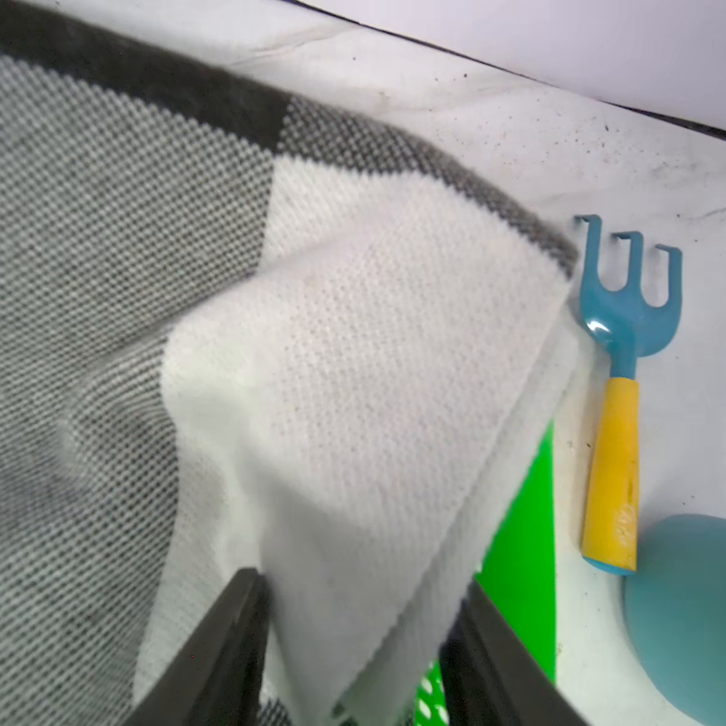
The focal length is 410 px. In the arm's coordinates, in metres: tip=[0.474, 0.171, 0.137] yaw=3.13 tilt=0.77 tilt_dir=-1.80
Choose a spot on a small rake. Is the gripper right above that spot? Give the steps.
Small rake: at (617, 403)
Spot straight below the gripper: (304, 535)
Error right in the image ≈ 0.182 m
Error up in the image ≈ 0.067 m
Image right, in the arm's axes = (cos(yaw), sin(yaw)) = (cos(3.13), sin(3.13)) = (-1.000, 0.012)
Image up, in the arm's axes = (-sin(yaw), cos(yaw)) = (-0.012, -1.000)
Move = error right × image right + error up × image up = 0.182 × (-1.000, 0.012) + 0.067 × (-0.012, -1.000) = (-0.183, -0.065) m
New position = tip + move = (0.474, 0.171) + (-0.183, -0.065) = (0.291, 0.106) m
Distance to move = √((-0.183)² + (-0.065)²) = 0.194 m
Lined up (within 0.02 m)? 0.194 ≥ 0.02, so no
